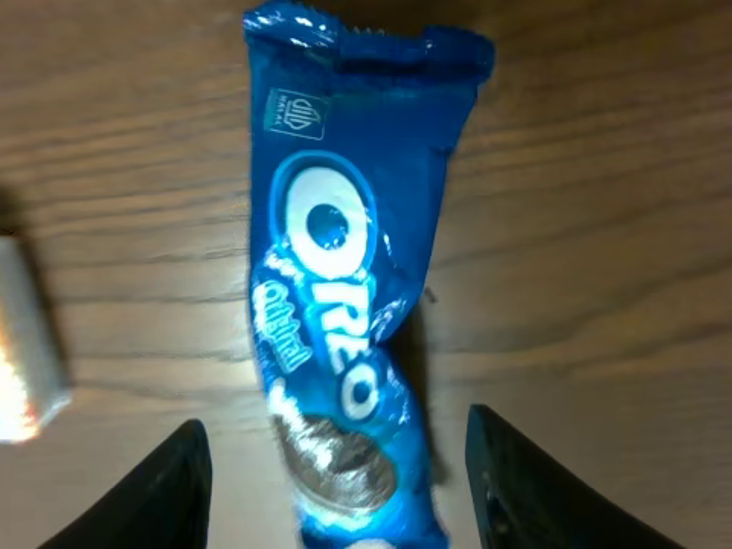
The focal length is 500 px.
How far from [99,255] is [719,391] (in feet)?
0.732

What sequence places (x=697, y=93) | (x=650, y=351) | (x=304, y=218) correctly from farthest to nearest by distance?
(x=650, y=351) → (x=697, y=93) → (x=304, y=218)

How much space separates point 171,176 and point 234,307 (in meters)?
0.050

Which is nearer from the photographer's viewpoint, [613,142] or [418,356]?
[613,142]

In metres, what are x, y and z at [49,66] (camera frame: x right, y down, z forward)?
(-0.095, -0.063, 0.140)

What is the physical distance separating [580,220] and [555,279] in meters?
0.021

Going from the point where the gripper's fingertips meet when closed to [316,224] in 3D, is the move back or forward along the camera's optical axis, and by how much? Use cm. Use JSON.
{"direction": "forward", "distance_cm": 2.6}

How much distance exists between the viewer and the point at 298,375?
133 millimetres

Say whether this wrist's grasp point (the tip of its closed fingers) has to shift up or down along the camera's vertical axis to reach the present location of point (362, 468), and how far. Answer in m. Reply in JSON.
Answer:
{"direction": "down", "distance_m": 0.022}

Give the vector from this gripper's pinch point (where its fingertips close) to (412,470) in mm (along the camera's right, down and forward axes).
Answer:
(22, 25, 58)

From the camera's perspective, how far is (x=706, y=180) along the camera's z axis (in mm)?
152

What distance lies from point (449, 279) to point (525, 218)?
3.1 centimetres

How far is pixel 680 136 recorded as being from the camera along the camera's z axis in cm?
14.6

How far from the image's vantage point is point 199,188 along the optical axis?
0.511ft

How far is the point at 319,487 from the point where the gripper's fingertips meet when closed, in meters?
0.057

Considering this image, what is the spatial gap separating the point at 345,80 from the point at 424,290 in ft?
0.257

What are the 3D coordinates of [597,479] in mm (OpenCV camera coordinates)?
(91, 81, 204)

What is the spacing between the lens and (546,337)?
6.94 inches

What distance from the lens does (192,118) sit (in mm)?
146

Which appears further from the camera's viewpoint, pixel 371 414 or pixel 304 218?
pixel 371 414

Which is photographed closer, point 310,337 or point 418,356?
point 310,337

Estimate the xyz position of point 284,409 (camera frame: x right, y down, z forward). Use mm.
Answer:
(-23, 37, 136)

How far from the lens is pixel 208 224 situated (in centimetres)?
16.1

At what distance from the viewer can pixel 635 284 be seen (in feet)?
0.546

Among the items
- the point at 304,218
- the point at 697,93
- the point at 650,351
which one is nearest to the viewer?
the point at 304,218

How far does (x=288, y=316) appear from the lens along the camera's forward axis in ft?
0.421

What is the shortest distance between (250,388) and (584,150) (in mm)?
141
